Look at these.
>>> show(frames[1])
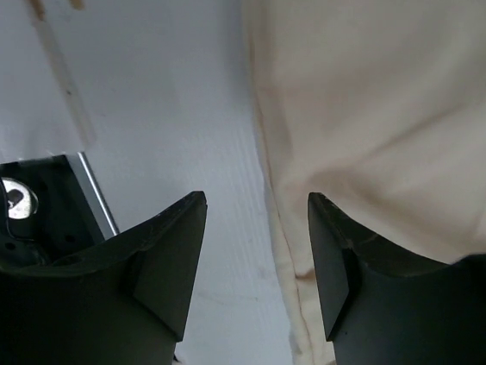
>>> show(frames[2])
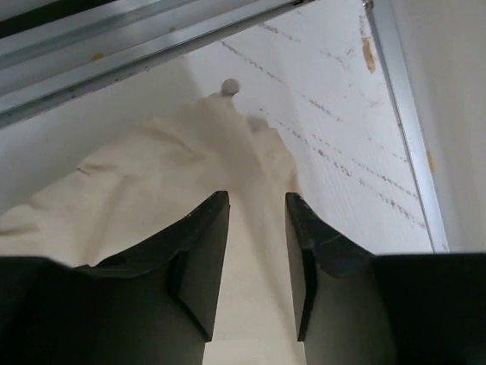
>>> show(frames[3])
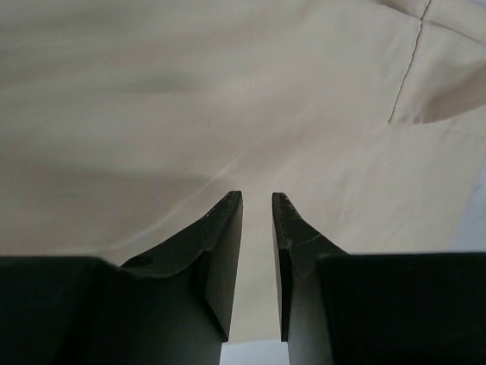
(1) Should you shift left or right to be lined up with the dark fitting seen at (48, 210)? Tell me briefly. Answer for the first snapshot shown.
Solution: Left, no doubt.
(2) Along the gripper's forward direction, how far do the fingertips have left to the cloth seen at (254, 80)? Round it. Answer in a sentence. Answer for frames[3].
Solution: The cloth seen at (254, 80) is 8 centimetres ahead.
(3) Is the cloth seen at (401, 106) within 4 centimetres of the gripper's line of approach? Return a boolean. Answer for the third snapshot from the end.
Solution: false
